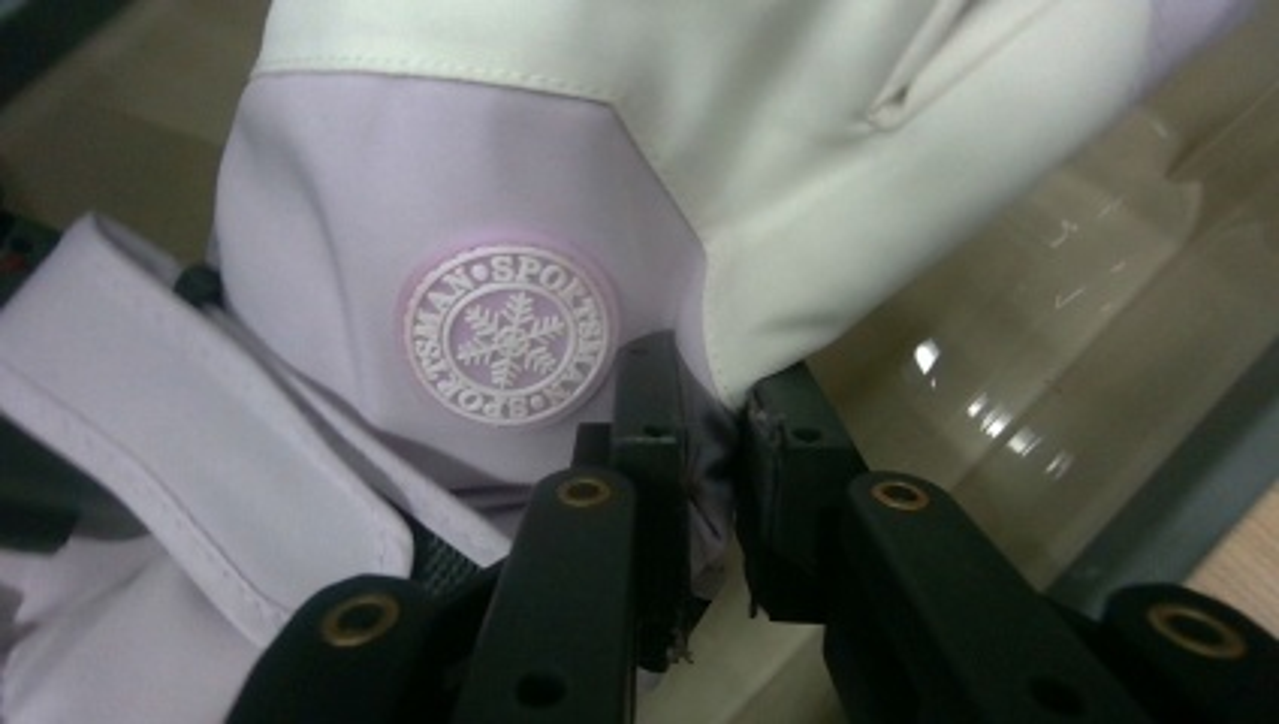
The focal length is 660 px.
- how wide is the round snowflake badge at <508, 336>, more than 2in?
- No.
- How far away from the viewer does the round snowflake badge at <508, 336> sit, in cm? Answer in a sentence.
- Looking through the camera, the round snowflake badge at <508, 336> is about 8.3cm away.
